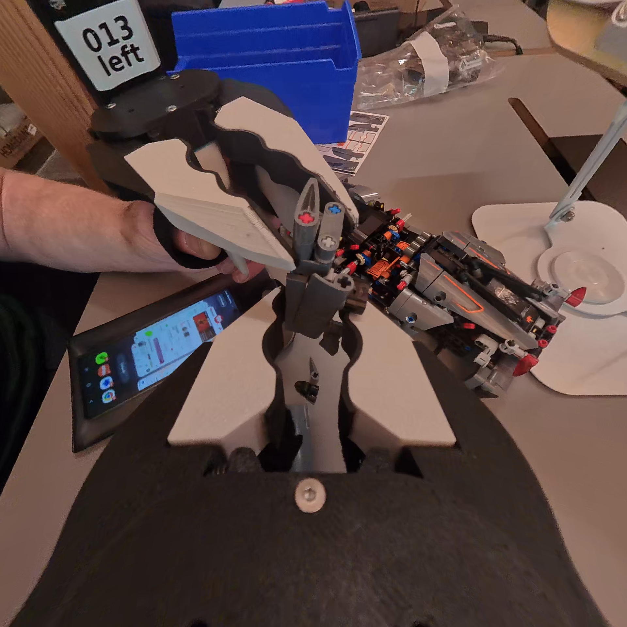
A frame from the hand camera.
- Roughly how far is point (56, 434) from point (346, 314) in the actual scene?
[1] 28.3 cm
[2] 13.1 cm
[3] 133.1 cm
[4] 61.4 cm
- 1
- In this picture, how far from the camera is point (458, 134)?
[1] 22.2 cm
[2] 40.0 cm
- 2
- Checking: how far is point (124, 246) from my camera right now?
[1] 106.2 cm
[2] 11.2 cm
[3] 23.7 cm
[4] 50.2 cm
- 3
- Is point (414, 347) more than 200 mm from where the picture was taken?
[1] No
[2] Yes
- 1
